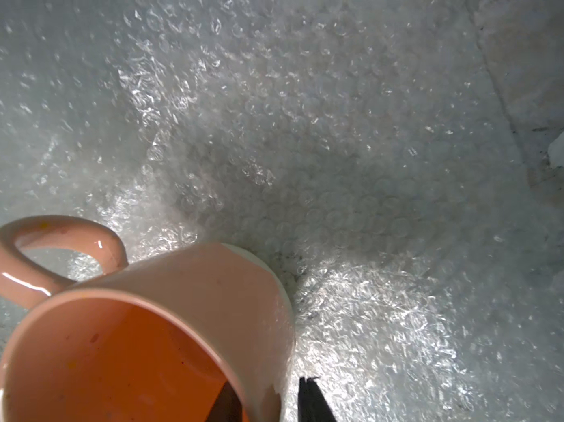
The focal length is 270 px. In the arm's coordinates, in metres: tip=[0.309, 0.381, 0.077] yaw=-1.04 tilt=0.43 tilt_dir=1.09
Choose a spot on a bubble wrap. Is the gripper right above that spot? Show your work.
Bubble wrap: pixel (353, 189)
Spot straight below the gripper: (264, 396)
Gap right in the image ≈ 0.031 m
Gap up in the image ≈ 0.071 m
Image right, in the arm's axes = (cos(yaw), sin(yaw)) = (cos(-1.04), sin(-1.04)) = (0.506, -0.862)
Image up, in the arm's axes = (-sin(yaw), cos(yaw)) = (0.862, 0.506)
Move = gap right × image right + gap up × image up = 0.031 × (0.506, -0.862) + 0.071 × (0.862, 0.506) = (0.077, 0.009) m
Goal = tip + move = (0.309, 0.381) + (0.077, 0.009) = (0.386, 0.390) m
Length of the move = √(0.077² + 0.009²) = 0.078 m
Lined up (within 0.02 m)? 0.078 ≥ 0.02, so no
